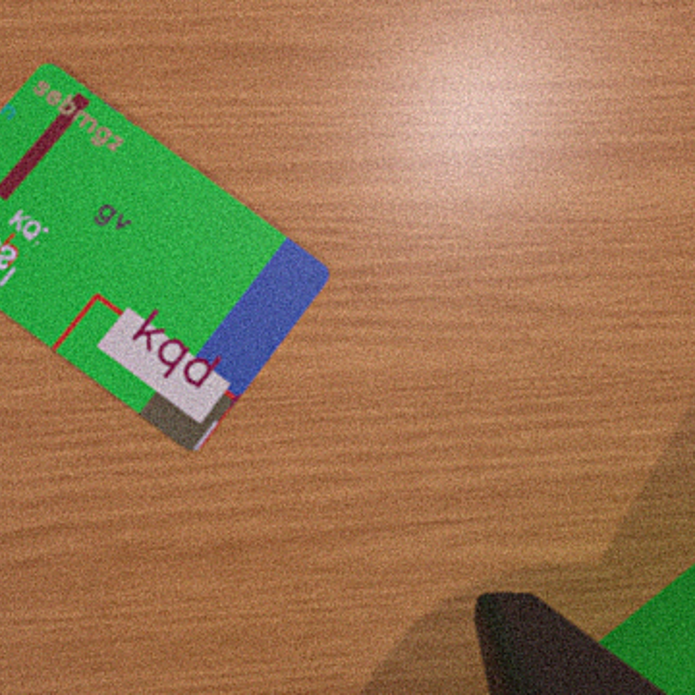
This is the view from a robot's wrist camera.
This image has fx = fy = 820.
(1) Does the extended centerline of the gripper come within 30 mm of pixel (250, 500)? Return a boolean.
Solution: False
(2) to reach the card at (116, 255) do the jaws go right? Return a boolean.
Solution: False
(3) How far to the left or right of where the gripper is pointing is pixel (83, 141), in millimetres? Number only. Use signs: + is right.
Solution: -41
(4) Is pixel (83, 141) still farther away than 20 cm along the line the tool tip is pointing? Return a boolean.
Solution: False
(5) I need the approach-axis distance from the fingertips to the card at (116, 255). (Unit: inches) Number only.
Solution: 4.1
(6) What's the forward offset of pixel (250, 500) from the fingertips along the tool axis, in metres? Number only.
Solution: 0.074
